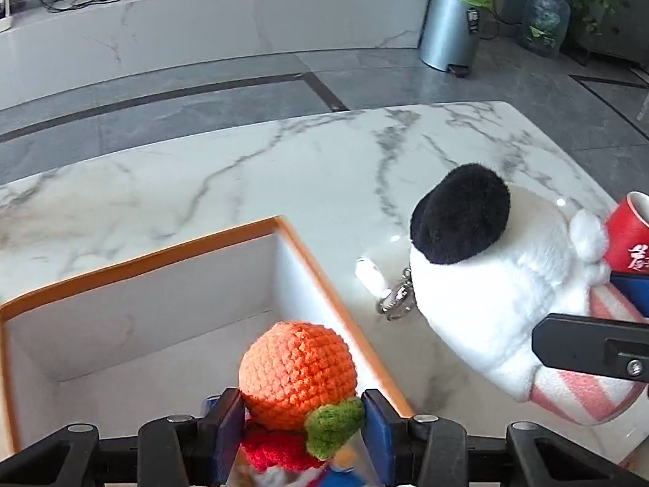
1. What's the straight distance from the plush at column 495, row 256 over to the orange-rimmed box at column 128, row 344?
That's roughly 11 inches.
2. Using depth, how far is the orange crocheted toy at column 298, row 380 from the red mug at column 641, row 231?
I'd say 20 inches.
